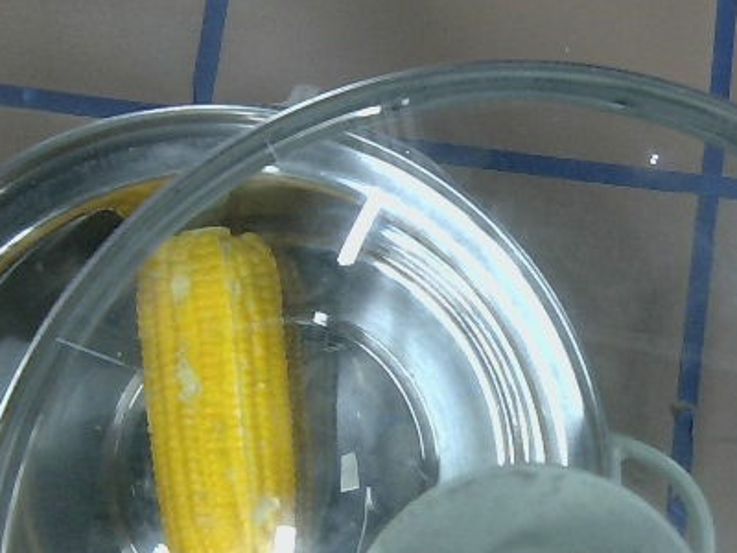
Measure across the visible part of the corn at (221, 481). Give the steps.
True span ~ 4.6 cm
Edge pixels: (157, 487), (294, 475)
Span in the image = sqrt((294 - 157)**2 + (487 - 475)**2) = 138 px
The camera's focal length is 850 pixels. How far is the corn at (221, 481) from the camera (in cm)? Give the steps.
Distance from the camera = focal length * true span / span in the image = 850 * 4.6 / 138 = 28.3 cm
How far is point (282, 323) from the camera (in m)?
0.312
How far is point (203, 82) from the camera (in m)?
0.392
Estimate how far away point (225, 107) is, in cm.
26.3
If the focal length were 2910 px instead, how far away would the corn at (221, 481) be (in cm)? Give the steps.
Distance from the camera = focal length * true span / span in the image = 2910 * 4.6 / 138 = 97.0 cm
